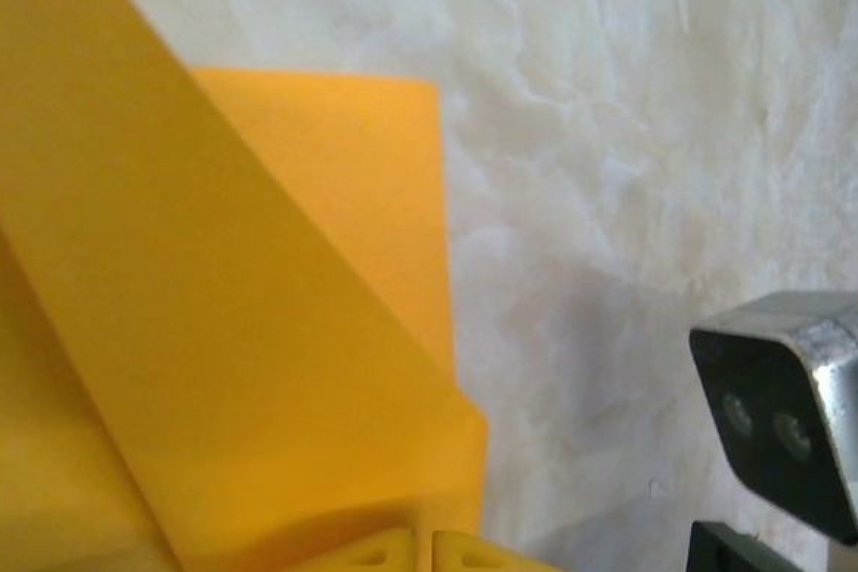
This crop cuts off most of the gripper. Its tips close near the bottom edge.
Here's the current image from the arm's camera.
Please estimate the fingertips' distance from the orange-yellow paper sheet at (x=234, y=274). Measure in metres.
The fingertips are 0.056 metres from the orange-yellow paper sheet at (x=234, y=274).
